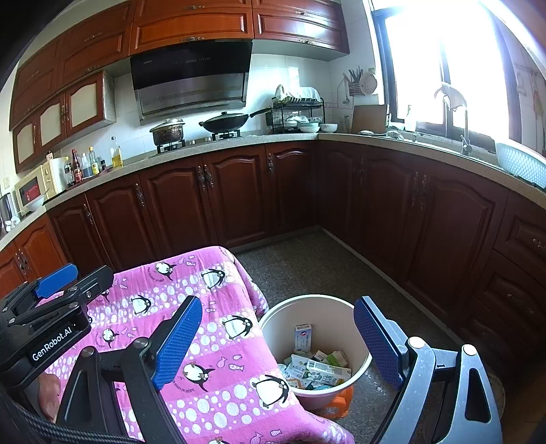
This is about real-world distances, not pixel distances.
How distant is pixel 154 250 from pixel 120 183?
1.642 feet

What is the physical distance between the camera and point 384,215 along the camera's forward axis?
1.01 m

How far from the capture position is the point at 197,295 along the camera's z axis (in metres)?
0.43

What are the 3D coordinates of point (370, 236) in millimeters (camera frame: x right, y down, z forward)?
(570, -36, 1164)

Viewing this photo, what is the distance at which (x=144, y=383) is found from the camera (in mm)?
52

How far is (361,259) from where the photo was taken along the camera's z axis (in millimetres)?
1325

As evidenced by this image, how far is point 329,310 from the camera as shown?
521mm

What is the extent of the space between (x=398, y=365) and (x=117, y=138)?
197.3 cm

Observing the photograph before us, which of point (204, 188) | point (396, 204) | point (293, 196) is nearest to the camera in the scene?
point (396, 204)

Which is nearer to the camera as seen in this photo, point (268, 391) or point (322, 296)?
point (268, 391)

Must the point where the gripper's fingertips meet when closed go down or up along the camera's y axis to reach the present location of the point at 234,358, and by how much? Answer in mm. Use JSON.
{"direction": "down", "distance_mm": 151}

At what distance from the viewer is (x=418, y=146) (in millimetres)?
658

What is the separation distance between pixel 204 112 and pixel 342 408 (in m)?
2.02

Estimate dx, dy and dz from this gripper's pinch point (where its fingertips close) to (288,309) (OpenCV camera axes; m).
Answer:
(0.035, 0.134, 0.392)

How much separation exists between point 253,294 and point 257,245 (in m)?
0.98

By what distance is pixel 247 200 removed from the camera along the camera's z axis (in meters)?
1.37

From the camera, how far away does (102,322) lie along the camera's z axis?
355 mm

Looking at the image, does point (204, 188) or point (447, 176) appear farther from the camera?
point (204, 188)

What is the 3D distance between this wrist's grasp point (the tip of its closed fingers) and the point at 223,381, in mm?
234

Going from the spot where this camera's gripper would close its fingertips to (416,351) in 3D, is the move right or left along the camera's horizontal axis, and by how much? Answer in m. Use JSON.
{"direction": "right", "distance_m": 0.057}

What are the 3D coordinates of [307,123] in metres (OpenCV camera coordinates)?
(0.266, -0.962, 1.490)

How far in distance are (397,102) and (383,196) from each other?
3.390 feet

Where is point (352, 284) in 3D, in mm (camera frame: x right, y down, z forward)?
(457, 243, 1167)

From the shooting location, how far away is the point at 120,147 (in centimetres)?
124.8

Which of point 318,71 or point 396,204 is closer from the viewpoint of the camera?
point 396,204

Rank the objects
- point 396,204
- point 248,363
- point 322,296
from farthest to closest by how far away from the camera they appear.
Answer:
1. point 396,204
2. point 322,296
3. point 248,363

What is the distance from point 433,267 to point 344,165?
788 mm
